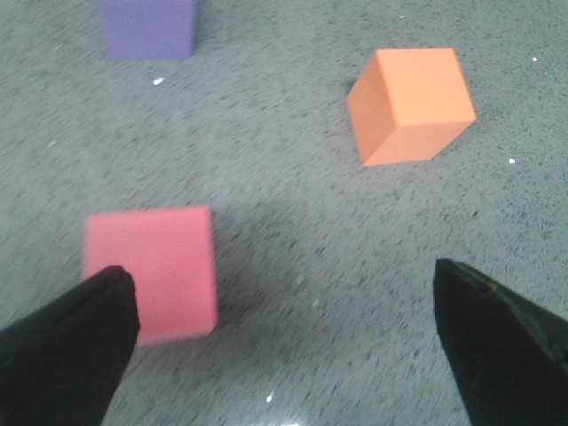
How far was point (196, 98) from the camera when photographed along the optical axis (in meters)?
0.32

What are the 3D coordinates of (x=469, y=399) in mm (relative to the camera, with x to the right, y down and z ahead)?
(37, 41, 87)

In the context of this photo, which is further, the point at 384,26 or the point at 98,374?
the point at 384,26

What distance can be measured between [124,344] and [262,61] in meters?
0.29

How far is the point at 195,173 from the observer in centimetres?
30.0

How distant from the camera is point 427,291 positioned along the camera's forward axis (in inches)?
11.96

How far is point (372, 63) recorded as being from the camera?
29.8 centimetres

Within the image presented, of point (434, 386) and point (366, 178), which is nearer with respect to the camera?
point (434, 386)

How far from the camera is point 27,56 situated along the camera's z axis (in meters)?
0.31

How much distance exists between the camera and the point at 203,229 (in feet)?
0.74

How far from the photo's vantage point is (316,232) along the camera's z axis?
30.3 centimetres

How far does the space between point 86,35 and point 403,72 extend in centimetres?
22.9

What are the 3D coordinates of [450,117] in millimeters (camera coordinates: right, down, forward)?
(108, -49, 286)

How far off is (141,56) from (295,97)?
0.12 metres

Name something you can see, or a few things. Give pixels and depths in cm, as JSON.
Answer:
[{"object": "purple cube", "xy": [148, 26], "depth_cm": 29.3}, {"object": "red cube", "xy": [152, 272], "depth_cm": 21.3}, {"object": "orange cube", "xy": [410, 105], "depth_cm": 28.2}]

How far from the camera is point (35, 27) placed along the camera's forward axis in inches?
12.43

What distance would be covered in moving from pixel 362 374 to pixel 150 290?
0.15m

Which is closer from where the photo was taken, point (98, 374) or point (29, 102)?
point (98, 374)
